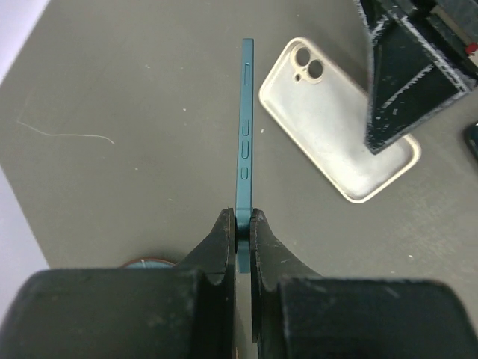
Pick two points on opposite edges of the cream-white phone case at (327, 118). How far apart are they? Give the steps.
True size ≈ 16.3 cm
Edge pixels: (273, 67), (393, 181)
Size in the image = √((393 - 273)² + (181 - 67)²) = 166 px
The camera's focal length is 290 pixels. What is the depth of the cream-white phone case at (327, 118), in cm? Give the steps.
Depth = focal length · true size / size in the image = 290 · 16.3 / 166 = 28.5 cm
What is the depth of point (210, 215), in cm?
34.2
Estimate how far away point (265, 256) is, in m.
0.09
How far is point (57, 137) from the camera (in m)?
0.46
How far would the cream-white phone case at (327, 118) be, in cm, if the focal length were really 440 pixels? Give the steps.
Depth = focal length · true size / size in the image = 440 · 16.3 / 166 = 43.2 cm
